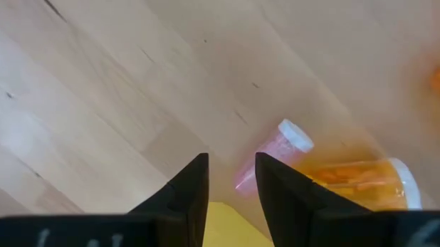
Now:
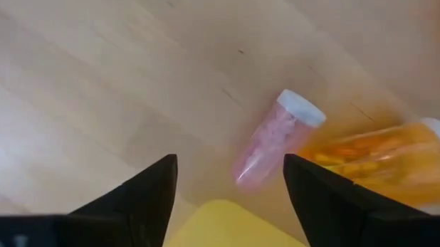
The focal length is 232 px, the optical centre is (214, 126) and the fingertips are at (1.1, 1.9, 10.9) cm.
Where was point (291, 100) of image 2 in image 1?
[289, 128]
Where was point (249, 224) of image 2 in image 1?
[240, 227]
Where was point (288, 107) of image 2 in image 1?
[285, 133]
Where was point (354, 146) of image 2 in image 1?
[335, 173]
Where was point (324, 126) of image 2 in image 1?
[312, 152]
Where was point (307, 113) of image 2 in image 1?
[300, 140]
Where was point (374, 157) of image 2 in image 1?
[351, 184]
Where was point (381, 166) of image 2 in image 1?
[356, 192]
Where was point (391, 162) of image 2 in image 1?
[364, 190]
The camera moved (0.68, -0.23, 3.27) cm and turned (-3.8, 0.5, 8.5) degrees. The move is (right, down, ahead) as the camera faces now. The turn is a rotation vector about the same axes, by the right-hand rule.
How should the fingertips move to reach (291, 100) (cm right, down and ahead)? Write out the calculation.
In image 1: (289, 128)
Lens distortion: small
Without the rotation = (289, 128) rotated by (3.8, -0.5, -8.5) degrees = (285, 102)
Shift in x = 285 - 291 = -6 px, too small to triangulate
Estimated depth ≈ 12.7 cm
Right of the camera = (x - centre x) · depth / focal length = (291 - 214) · 12.7 / 232 = 4.2 cm
Down from the camera = (y - centre y) · depth / focal length = (100 - 126) · 12.7 / 232 = -1.4 cm
Offset = (right, down, depth) - fingertips = (4.2, -1.4, 12.7) - (1.1, 1.9, 10.9) = (3.1, -3.3, 1.8) cm
Would the fingertips close on that exact spot? no
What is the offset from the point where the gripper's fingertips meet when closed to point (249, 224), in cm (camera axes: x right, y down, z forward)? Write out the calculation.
In image 1: (240, 227)
Lens distortion: small
Without the rotation = (240, 227) rotated by (3.8, -0.5, -8.5) degrees = (250, 205)
Shift in y = 205 - 224 = -19 px
Pixels from centre = 205 - 126 = 79 px
Depth = (focal length · move down - pixels from centre · move ahead) / shift = (232 · (-0.23) - 79 · 3.27) / (-19) = (-53.36 - 258.33) / (-19) = -311.69 / (-19) = 16.4 cm
Right of the camera = (x - centre x) · depth / focal length = (249 - 214) · 16.4 / 232 = 2.5 cm
Down from the camera = (y - centre y) · depth / focal length = (224 - 126) · 16.4 / 232 = 6.9 cm
Offset = (right, down, depth) - fingertips = (2.5, 6.9, 16.4) - (1.1, 1.9, 10.9) = (1.4, 5.0, 5.5) cm
Would the fingertips close on that exact spot? no
